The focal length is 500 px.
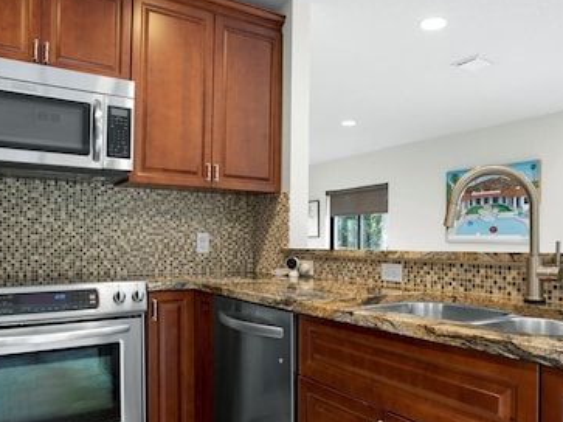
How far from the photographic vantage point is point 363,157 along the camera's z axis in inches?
284

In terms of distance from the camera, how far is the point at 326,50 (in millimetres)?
3501

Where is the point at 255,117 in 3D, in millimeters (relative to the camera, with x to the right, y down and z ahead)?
(-140, -504, 2782)

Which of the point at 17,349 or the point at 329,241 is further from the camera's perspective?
the point at 329,241

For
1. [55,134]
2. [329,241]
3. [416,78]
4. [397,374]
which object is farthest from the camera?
[329,241]

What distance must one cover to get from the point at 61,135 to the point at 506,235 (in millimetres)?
4469

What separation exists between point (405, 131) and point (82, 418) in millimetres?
4793

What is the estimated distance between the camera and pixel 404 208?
6.38 m

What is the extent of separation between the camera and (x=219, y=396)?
206 cm

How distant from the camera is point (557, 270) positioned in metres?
1.51

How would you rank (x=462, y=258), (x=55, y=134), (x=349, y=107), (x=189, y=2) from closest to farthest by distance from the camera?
(x=462, y=258) → (x=55, y=134) → (x=189, y=2) → (x=349, y=107)

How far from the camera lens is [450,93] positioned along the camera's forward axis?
4.39 meters

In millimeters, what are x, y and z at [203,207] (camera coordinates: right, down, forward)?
(-452, -15, 2954)

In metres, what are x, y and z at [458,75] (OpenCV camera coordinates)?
(1.37, -1.04, 3.90)

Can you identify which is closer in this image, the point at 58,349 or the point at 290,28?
the point at 58,349

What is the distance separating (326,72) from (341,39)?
0.65m

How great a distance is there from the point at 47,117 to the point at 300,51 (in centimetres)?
135

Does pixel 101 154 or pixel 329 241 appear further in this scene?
pixel 329 241

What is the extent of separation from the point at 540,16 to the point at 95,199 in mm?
2665

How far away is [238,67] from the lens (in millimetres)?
2744

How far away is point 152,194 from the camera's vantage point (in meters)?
2.80

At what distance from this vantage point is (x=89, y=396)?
1.99m

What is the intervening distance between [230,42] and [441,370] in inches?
84.8
